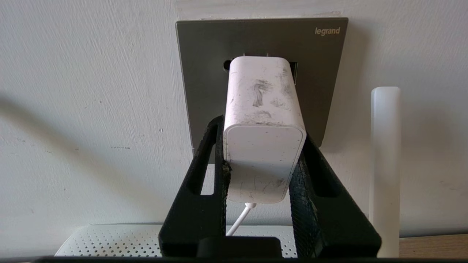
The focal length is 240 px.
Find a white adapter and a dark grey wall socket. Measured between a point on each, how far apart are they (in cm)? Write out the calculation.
White adapter: at (264, 138), depth ≈ 9.2 cm
Dark grey wall socket: at (304, 40), depth ≈ 12.2 cm
Offset across the image ≈ 5.6 cm
Depth offset = 12.2 − 9.2 = 3.0 cm
Total distance = √(offset across the image² + depth offset²) = √(5.6² + 3.0²) = 6.4 cm
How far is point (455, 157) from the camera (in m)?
0.180
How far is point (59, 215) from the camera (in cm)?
19.2
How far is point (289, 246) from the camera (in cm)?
18.7
